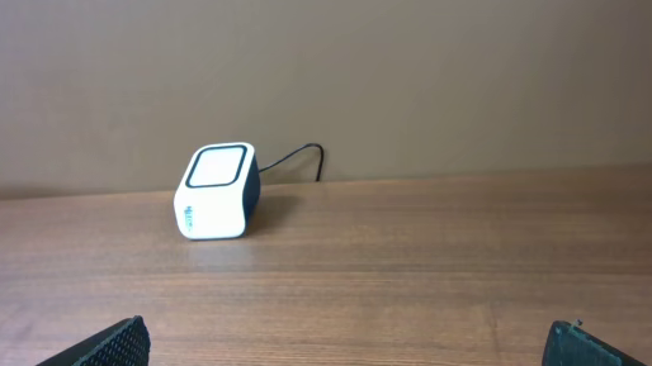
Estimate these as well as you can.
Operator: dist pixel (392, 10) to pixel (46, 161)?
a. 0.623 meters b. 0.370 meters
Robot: a
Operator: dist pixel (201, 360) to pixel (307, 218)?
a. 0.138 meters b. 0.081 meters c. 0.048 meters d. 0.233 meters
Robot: d
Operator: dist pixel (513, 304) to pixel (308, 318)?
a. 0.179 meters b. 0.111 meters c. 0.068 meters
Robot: a
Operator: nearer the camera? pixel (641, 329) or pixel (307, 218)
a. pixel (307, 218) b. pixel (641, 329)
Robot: b
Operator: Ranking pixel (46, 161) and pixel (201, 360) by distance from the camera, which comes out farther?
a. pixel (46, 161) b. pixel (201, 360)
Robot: a
